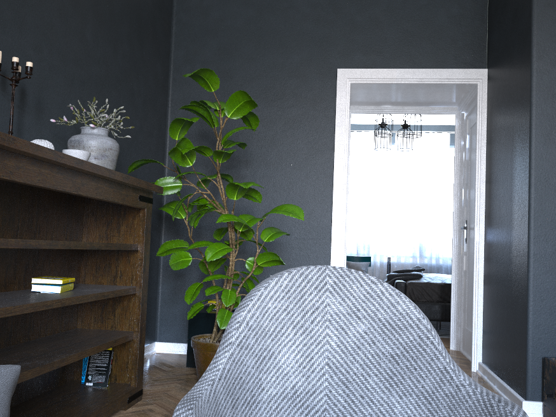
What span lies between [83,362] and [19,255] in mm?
773

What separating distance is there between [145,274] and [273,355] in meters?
2.02

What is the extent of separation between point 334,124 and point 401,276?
8.20 feet

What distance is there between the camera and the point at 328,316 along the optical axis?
126cm

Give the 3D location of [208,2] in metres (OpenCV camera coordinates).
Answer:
(-0.57, -1.68, 4.65)

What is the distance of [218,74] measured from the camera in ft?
15.0

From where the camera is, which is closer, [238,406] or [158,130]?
[238,406]

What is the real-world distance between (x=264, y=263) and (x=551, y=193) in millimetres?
1645

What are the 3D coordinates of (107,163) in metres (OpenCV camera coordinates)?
(-0.82, -0.22, 2.75)

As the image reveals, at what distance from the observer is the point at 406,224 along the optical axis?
8.71m

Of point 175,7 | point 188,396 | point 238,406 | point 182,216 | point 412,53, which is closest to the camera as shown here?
point 188,396

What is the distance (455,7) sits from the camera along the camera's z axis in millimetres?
4367

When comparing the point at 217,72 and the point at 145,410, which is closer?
the point at 145,410

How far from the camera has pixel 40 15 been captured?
2781 mm

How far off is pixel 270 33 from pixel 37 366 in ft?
10.7

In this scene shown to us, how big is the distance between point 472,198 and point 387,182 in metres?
4.07

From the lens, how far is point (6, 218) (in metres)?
2.48

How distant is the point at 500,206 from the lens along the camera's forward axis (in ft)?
12.2

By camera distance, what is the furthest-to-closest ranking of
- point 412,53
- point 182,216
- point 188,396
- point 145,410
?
point 412,53, point 182,216, point 145,410, point 188,396

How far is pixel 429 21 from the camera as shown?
14.4ft

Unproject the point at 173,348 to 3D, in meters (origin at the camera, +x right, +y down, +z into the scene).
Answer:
(-0.82, 1.10, 4.43)

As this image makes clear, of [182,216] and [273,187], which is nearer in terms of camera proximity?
[182,216]

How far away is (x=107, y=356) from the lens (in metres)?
2.99
